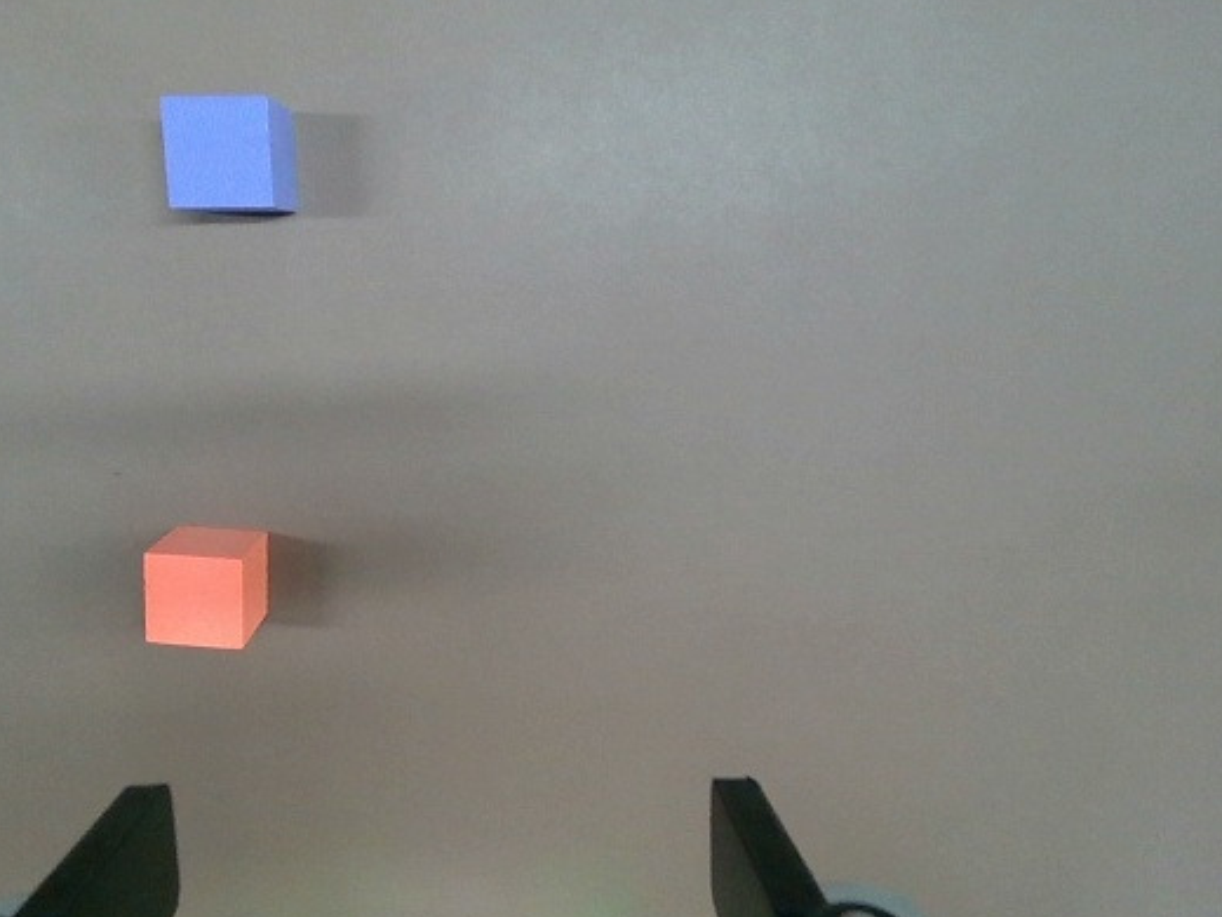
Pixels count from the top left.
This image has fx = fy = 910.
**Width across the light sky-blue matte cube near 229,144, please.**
7.3 cm.

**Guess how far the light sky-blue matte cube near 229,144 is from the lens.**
50.3 cm.

